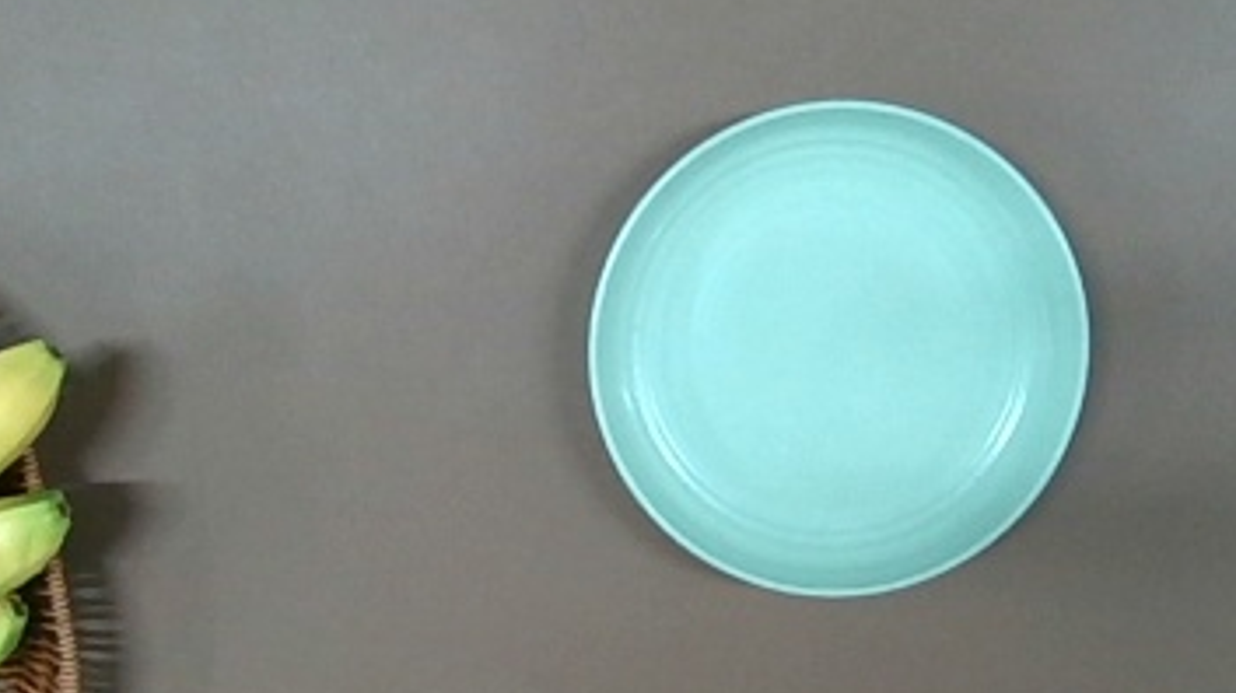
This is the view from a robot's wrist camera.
(1) If a curtain were drawn across the photo starting from the right edge, would the plate at 835,348 be hidden before the centre is?
[1] yes [2] no
Solution: [1]
(2) A person stands in front of the camera, facing it. Which of their hands, left or right, is nearer to the plate at 835,348?
[1] left [2] right
Solution: [1]
